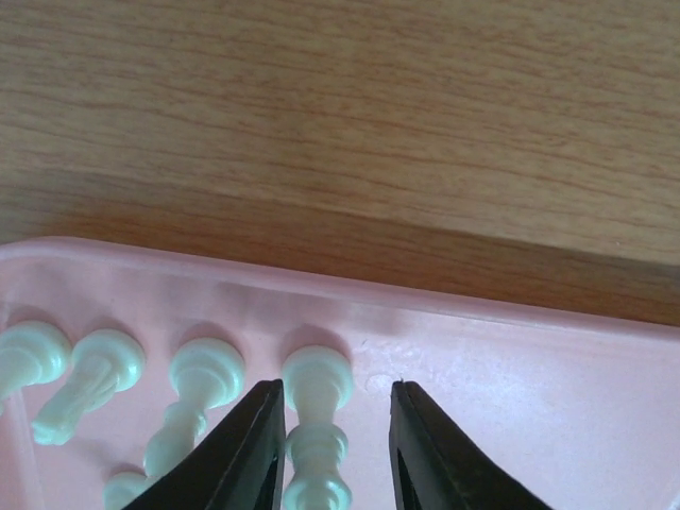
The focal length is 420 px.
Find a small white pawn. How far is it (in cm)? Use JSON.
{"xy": [109, 360], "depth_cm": 10.2}
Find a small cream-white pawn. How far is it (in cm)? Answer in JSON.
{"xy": [317, 372], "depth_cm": 10.5}
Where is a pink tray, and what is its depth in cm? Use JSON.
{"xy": [565, 395], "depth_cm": 11.4}
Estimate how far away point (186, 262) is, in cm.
9.1
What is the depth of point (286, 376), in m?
0.108
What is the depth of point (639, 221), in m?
0.096
